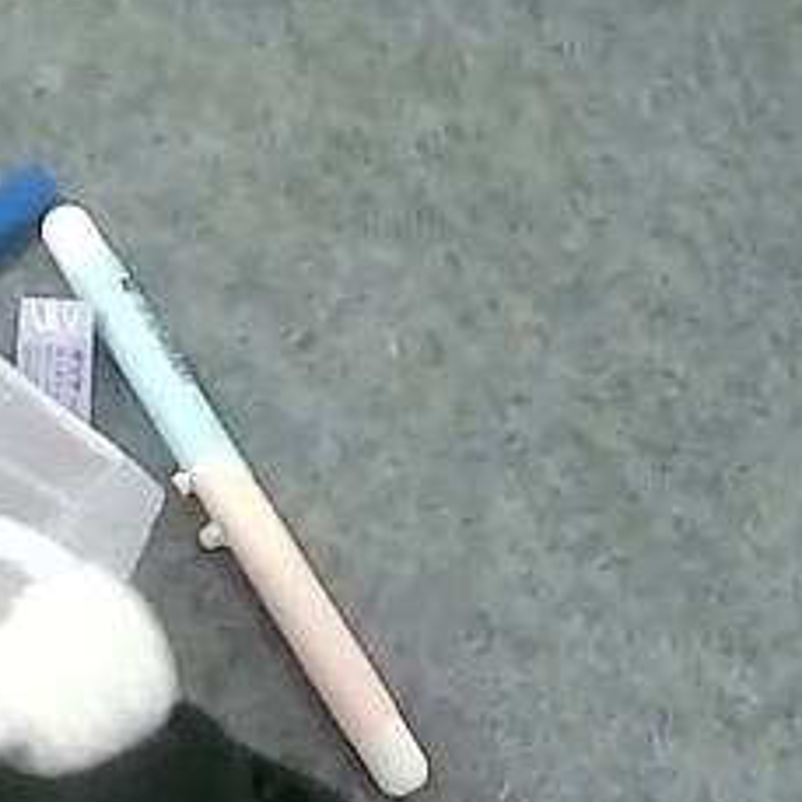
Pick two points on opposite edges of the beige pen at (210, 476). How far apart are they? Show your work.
True span ≈ 14.1 cm
Edge pixels: (47, 213), (407, 794)
Span in the image = √((407 - 47)² + (794 - 213)²) = 683 px
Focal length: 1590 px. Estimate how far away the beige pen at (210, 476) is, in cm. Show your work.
Depth = focal length × true span / span in the image = 1590 × 14.1 / 683 = 32.8 cm
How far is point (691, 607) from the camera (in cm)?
35.5
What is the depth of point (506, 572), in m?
0.346
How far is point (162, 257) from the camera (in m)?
0.346
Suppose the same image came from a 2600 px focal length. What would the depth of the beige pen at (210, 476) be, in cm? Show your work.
Depth = focal length × true span / span in the image = 2600 × 14.1 / 683 = 53.7 cm
